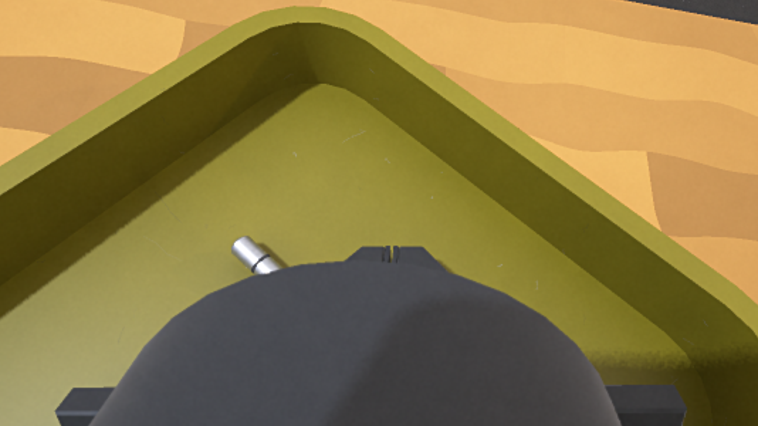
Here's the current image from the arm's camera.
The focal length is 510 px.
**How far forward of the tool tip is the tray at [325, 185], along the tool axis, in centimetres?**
About 2.5 cm.

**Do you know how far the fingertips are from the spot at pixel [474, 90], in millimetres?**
About 80 mm.

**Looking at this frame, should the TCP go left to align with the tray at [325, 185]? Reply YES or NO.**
YES.

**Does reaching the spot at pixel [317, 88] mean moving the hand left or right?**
Left.

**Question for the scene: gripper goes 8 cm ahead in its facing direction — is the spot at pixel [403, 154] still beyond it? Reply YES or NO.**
NO.

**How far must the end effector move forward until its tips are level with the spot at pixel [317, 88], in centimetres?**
About 5.6 cm.

